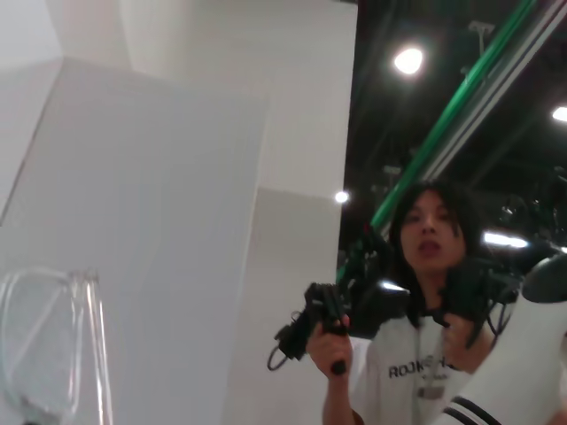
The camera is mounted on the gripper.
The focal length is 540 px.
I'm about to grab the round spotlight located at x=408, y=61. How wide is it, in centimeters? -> 16.1 cm.
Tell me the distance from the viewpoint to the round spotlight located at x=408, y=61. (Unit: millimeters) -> 3728 mm.
